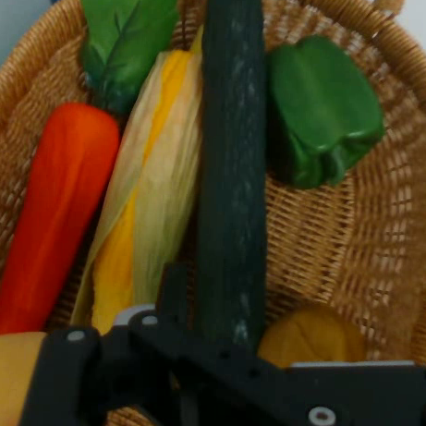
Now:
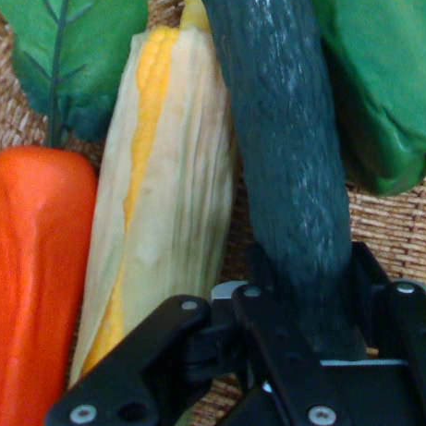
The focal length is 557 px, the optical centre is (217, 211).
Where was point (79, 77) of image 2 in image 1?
[121, 69]
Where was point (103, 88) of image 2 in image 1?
[133, 80]
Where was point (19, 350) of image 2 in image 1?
[53, 232]
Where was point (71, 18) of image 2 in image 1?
[128, 32]
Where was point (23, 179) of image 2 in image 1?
[78, 122]
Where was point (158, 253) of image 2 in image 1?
[161, 180]
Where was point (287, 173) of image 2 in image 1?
[252, 137]
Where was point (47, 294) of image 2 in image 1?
[77, 200]
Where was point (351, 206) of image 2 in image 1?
[279, 191]
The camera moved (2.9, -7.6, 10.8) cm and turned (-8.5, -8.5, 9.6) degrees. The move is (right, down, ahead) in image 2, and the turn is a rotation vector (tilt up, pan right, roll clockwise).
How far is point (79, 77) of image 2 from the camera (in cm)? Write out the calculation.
Same point in image 1: (121, 69)
Lens distortion: small
Corrected for the turn = (121, 69) rotated by (8.5, 8.5, -9.6) degrees = (172, -7)
Parallax in x = 172 - 79 = 93 px
Pixels from centre = 172 - 217 = -45 px
Depth = (focal length * move right - pixels from centre * move ahead) / parallax = (557 * 2.9 - (-45) * 10.8) / 93 = (1615.3 - (-486)) / 93 = 2101.3 / 93 = 22.6 cm
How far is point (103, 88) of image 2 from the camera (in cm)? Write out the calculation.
Same point in image 1: (133, 80)
Lens distortion: small
Corrected for the turn = (133, 80) rotated by (8.5, 8.5, -9.6) degrees = (186, 2)
Parallax in y = 2 - 88 = -86 px
Pixels from centre = 2 - 211 = -209 px
Depth = (focal length * move down - pixels from centre * move ahead) / parallax = (557 * (-7.6) - (-209) * 10.8) / (-86) = (-4233.2 - (-2257.2)) / (-86) = -1976 / (-86) = 23.0 cm
